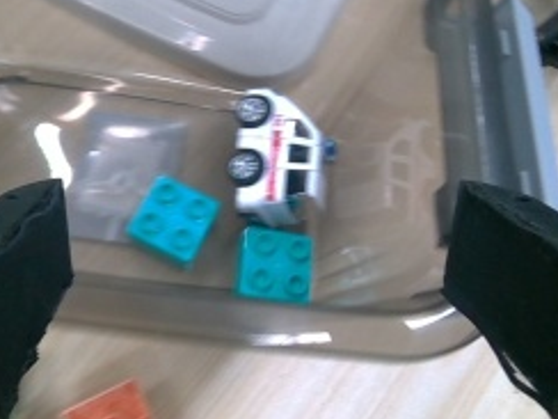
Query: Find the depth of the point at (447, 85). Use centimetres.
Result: 16.4 centimetres
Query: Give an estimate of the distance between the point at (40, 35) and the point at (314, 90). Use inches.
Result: 6.4 inches
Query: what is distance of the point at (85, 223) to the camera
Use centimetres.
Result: 23.7 centimetres
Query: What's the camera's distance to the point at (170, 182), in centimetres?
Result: 22.8 centimetres
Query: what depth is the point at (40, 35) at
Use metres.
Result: 0.266 metres
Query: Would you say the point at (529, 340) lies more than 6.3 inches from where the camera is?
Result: no
